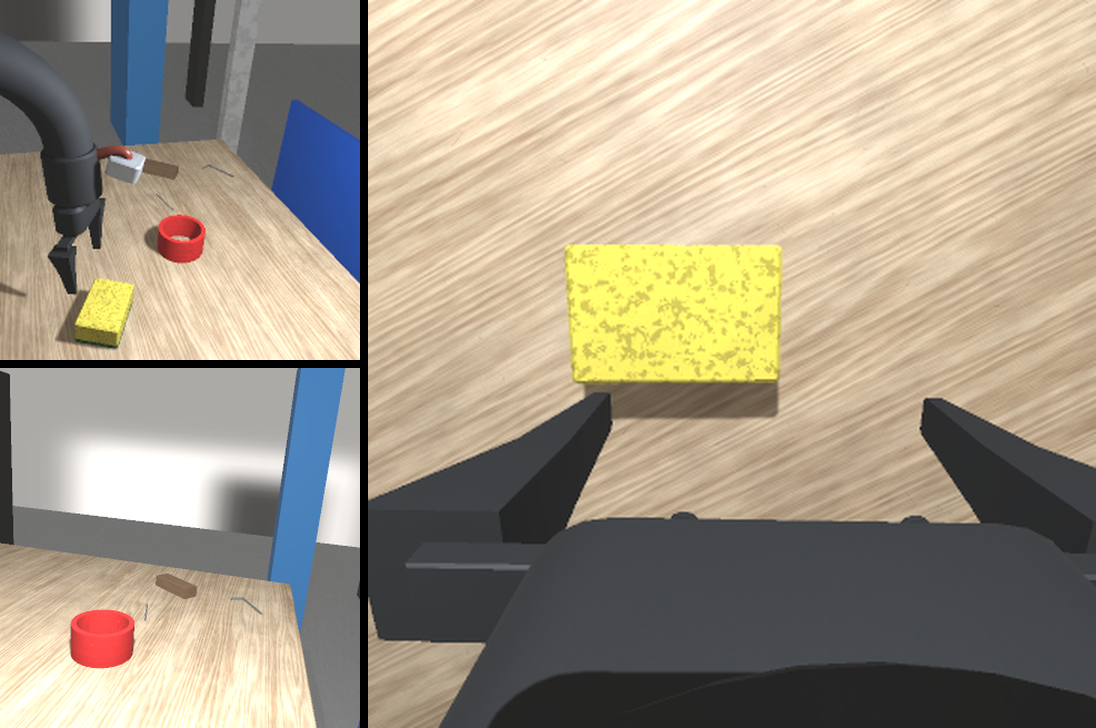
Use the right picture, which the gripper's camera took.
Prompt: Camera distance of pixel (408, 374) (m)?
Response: It's roughly 0.284 m from the lens.

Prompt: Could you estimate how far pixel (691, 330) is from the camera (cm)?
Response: Pixel (691, 330) sits about 24.5 cm away.

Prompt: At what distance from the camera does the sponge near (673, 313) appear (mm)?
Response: Close to 243 mm.

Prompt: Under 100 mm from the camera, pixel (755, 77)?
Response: no

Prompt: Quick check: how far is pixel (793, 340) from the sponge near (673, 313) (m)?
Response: Roughly 0.077 m.

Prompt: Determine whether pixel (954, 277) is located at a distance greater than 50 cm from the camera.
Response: no

